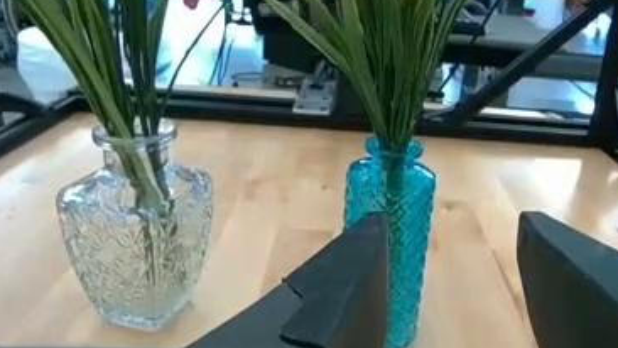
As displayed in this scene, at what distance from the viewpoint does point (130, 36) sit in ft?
0.976

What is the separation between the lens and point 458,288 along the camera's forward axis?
0.420 metres

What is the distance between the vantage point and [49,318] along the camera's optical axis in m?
0.387

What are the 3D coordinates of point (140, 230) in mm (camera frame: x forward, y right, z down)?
(342, -96, 33)

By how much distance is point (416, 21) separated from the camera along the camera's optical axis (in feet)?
0.879

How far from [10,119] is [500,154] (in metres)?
0.607

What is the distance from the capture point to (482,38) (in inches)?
48.29

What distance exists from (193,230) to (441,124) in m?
0.484

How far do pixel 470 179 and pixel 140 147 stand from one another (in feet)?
1.331

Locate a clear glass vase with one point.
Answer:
(134, 240)

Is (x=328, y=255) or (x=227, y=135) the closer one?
(x=328, y=255)

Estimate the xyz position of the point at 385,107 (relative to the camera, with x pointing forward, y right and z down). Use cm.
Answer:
(29.2, 4.2, -3.6)

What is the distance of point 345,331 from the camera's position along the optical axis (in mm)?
65

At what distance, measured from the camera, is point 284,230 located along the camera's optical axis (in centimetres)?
50.1

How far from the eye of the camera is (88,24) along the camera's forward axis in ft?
0.936

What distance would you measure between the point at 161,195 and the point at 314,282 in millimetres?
283

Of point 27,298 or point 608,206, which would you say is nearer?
point 27,298

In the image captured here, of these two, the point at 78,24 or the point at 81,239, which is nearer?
the point at 78,24
